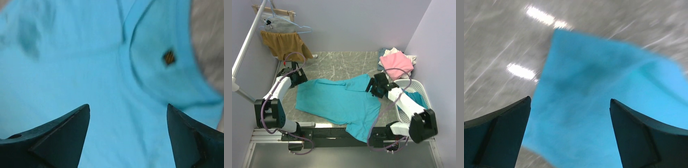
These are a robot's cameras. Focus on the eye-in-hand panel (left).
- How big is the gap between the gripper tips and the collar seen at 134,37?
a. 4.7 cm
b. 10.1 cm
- b. 10.1 cm
